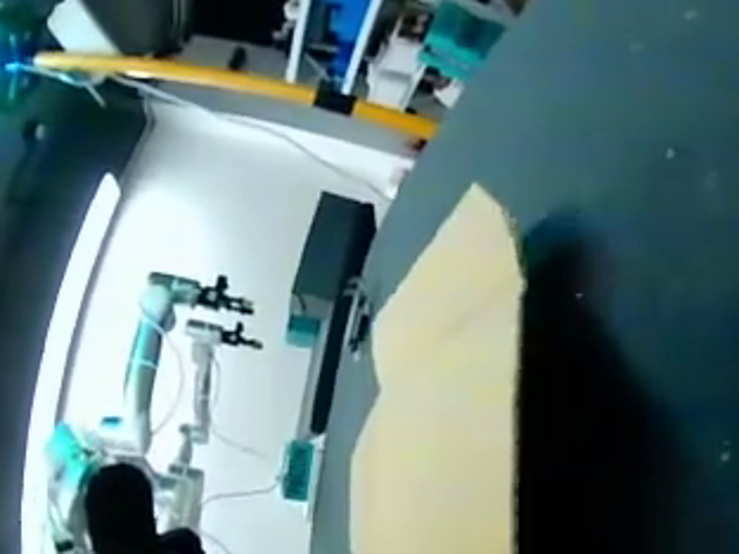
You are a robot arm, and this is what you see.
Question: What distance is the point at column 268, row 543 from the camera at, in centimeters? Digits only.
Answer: 280.0

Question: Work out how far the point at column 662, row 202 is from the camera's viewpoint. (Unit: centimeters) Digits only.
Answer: 10.8

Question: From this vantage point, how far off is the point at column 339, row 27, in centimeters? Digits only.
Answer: 289.8

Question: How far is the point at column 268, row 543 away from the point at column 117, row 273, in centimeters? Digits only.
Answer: 208.7

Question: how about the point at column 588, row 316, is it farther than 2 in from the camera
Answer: yes

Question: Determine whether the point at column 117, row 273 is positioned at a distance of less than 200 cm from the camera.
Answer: no

